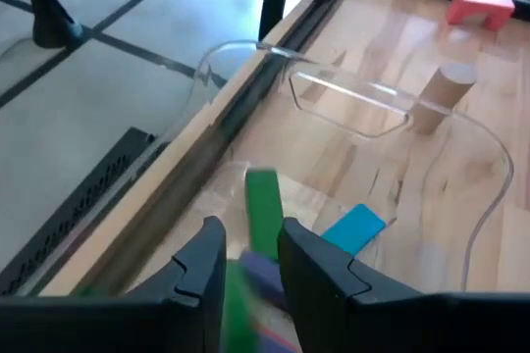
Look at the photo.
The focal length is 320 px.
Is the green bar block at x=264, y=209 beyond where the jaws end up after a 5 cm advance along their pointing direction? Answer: Yes
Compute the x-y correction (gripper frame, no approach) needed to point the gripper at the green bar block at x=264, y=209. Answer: 2.2 cm right / 4.6 cm down
